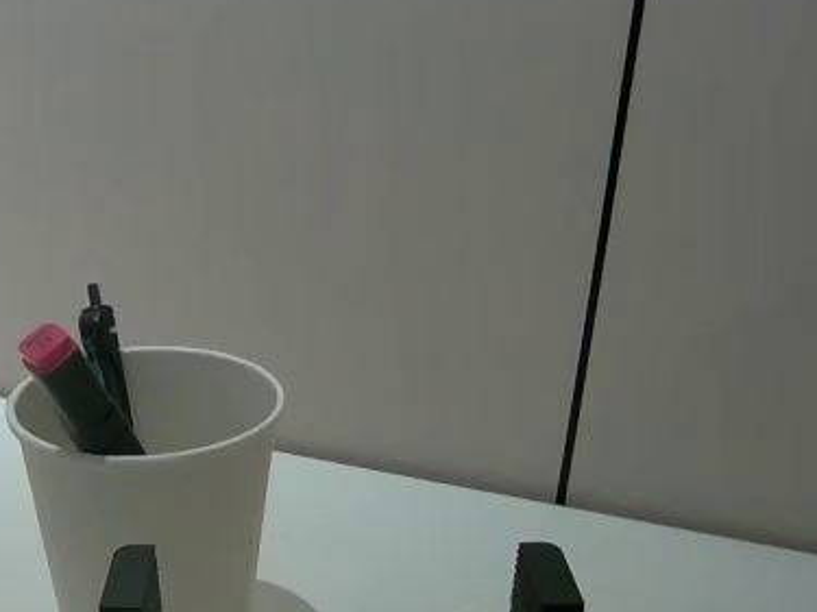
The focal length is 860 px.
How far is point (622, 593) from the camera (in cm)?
36.8
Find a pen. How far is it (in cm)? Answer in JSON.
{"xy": [88, 410], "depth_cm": 24.0}
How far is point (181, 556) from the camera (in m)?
0.261
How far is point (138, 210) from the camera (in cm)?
46.3
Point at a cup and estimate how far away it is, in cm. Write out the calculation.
Pixel: (188, 497)
Edge pixels: (48, 563), (263, 505)
Apparent size = sqrt((263 - 48)^2 + (563 - 505)^2) = 223 px
Real size: about 7.0 cm
Distance from the camera = focal length * real size / apparent size = 860 * 7.0 / 223 = 27.0 cm
